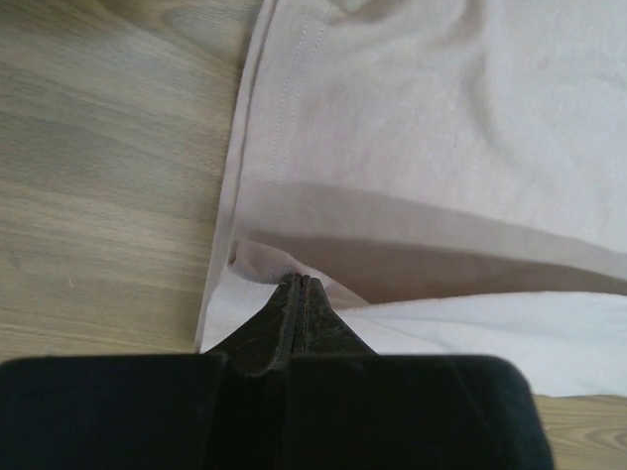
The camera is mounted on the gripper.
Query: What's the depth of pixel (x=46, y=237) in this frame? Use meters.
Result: 0.191 meters
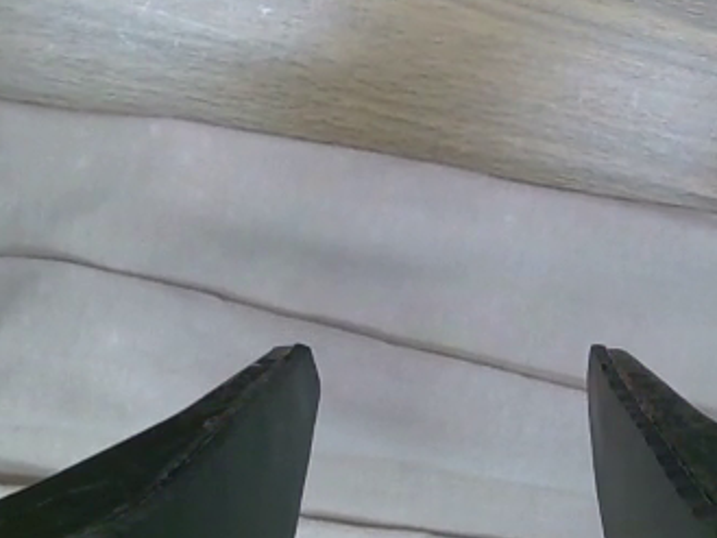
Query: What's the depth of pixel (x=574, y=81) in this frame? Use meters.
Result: 0.202 meters
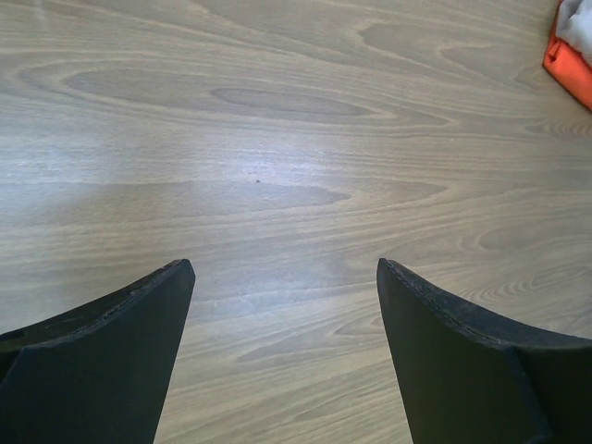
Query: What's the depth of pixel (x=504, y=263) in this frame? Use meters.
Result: 0.464 meters
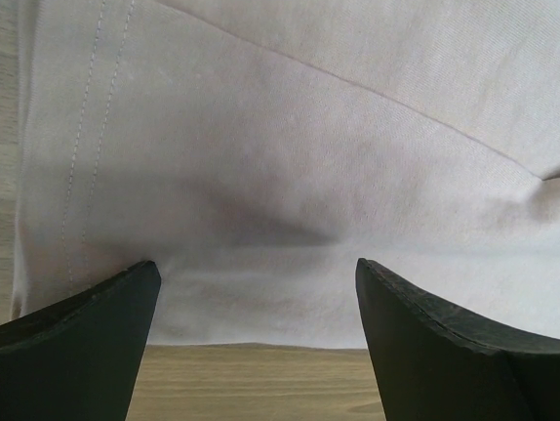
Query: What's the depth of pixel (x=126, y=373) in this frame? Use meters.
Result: 0.116 meters
